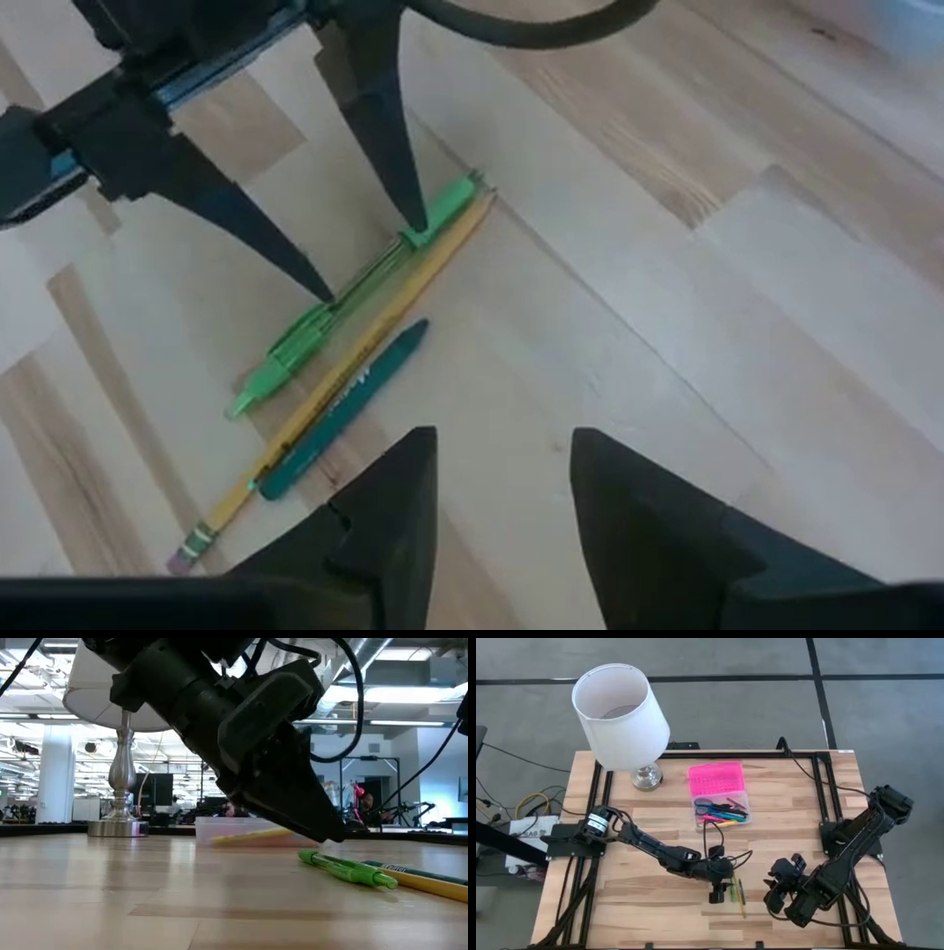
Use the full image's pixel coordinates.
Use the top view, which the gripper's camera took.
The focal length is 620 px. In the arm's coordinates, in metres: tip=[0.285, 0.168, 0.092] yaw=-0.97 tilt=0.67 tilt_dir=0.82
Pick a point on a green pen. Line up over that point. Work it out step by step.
Green pen: at (356, 294)
Where the gripper would land: (530, 491)
Gap right in the image: about -0.068 m
Gap up in the image: about 0.078 m
Image right, in the arm's axes = (cos(yaw), sin(yaw)) = (cos(-0.97), sin(-0.97)) = (0.565, -0.825)
Image up, in the arm's axes = (-sin(yaw), cos(yaw)) = (0.825, 0.565)
Move = gap right * image right + gap up * image up = -0.068 * (0.565, -0.825) + 0.078 * (0.825, 0.565) = (0.026, 0.100) m
New position = tip + move = (0.285, 0.168) + (0.026, 0.100) = (0.311, 0.268) m
Length of the move = sqrt(0.026^2 + 0.100^2) = 0.103 m
Lined up before moving (within 0.02 m)? 0.103 >= 0.02, so no
